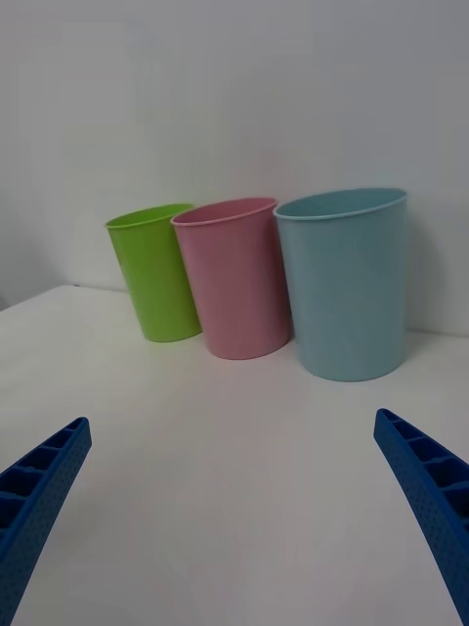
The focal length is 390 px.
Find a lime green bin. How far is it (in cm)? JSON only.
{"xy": [156, 274], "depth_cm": 65.1}
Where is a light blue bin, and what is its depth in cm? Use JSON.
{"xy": [347, 284], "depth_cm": 44.5}
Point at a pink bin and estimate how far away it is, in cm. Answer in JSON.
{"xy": [239, 279], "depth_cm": 54.7}
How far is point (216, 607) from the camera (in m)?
0.29
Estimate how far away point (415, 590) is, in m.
0.27
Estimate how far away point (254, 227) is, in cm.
52.4
